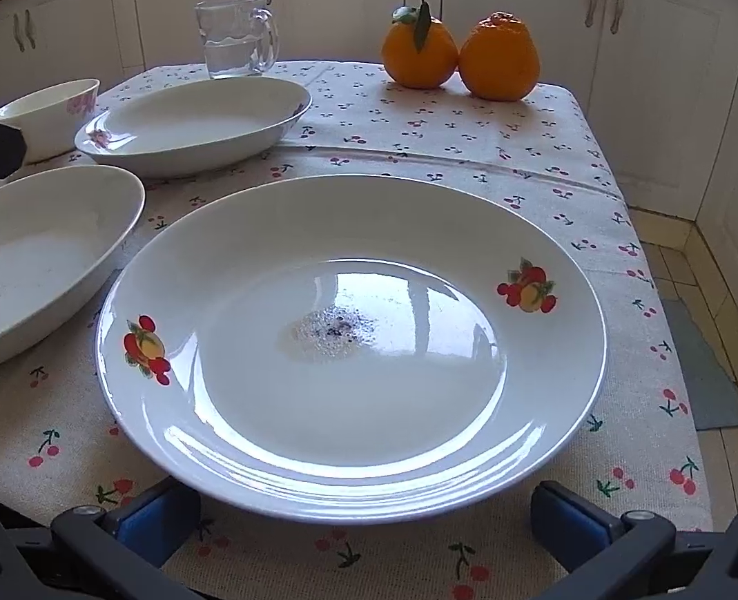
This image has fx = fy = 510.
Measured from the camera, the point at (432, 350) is 0.2 m away.
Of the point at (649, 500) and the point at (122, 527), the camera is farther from the point at (649, 500).
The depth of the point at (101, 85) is 1.4 m.
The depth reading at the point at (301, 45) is 1.2 m.
